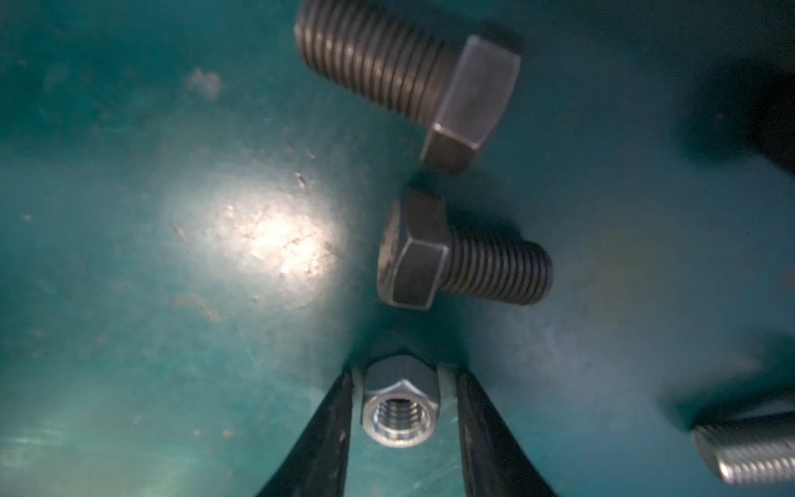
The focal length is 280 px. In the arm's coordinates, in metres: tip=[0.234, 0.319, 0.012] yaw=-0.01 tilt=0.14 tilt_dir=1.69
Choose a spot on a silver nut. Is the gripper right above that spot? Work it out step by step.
Silver nut: at (400, 413)
Going straight down, the gripper lands at: (410, 402)
Offset right in the picture ≈ -0.003 m
Offset up in the picture ≈ 0.000 m
Picture right, in the arm's axes = (cos(yaw), sin(yaw)) = (cos(-0.01), sin(-0.01)) = (1.000, -0.010)
Picture up, in the arm's axes = (-sin(yaw), cos(yaw)) = (0.010, 1.000)
Move = offset right × picture right + offset up × picture up = -0.003 × (1.000, -0.010) + 0.000 × (0.010, 1.000) = (-0.003, 0.000) m
New position = tip + move = (0.234, 0.319) + (-0.003, 0.000) = (0.231, 0.319) m
Distance to move = √((-0.003)² + 0.000²) = 0.003 m
Lined up (within 0.02 m)? 0.003 < 0.02, so yes
